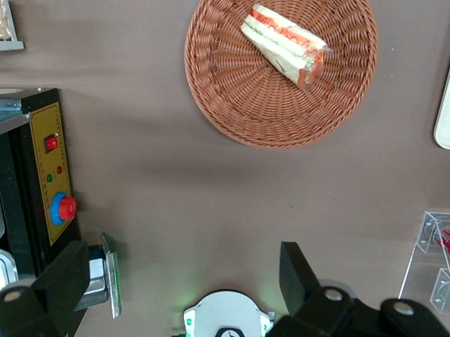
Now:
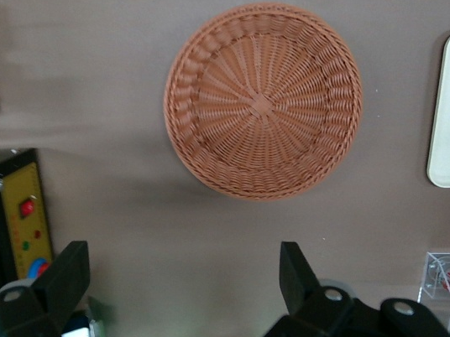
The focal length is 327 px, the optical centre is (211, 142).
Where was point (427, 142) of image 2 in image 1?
[437, 104]
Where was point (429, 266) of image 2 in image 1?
[426, 223]
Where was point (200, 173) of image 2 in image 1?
[215, 119]
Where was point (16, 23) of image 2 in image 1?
out of view
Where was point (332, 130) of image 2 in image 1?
[345, 85]
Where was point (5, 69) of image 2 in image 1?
[31, 10]
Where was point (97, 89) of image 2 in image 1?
[120, 33]
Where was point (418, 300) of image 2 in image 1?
[411, 255]
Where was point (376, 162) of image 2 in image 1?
[385, 120]
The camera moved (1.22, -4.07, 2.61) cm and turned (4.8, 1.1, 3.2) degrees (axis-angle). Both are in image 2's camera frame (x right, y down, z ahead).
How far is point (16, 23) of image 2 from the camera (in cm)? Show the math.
Match in image 1: out of view, so can't triangulate
Depth by eye ≈ 50.7 cm
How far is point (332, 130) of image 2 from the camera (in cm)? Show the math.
Match in image 1: (345, 85)
Lens distortion: small
With the camera's turn undone = (345, 85) rotated by (-4.8, -1.1, -3.2) degrees = (334, 106)
Parallax in y = 106 - 130 = -24 px
Pixels from centre = 106 - 142 = -36 px
Depth = (focal length * move down - pixels from centre * move ahead) / parallax = (327 * (-4.07) - (-36) * 2.61) / (-24) = (-1330.89 - (-93.96)) / (-24) = -1236.93 / (-24) = 51.5 cm
